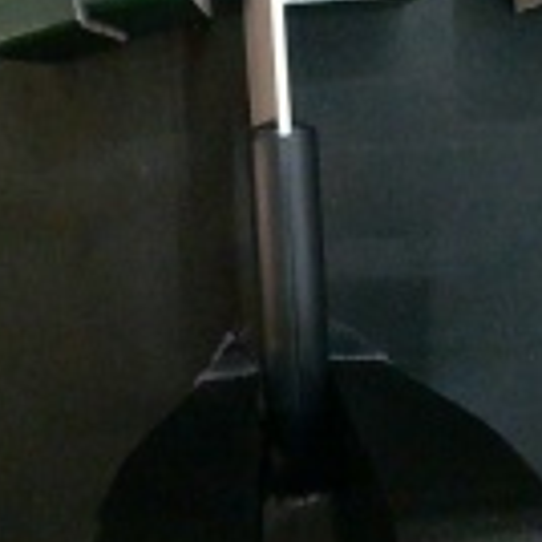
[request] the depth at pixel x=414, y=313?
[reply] 5.8 inches
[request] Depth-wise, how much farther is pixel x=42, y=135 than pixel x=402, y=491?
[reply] 2.5 inches
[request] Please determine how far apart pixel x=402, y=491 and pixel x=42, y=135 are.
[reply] 4.1 inches
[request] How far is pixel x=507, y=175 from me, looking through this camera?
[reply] 5.6 inches
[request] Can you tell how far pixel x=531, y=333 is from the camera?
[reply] 5.8 inches
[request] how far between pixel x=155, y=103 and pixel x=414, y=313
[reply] 2.7 inches
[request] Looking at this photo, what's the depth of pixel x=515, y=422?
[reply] 5.9 inches
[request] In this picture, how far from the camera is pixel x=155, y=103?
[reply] 5.6 inches
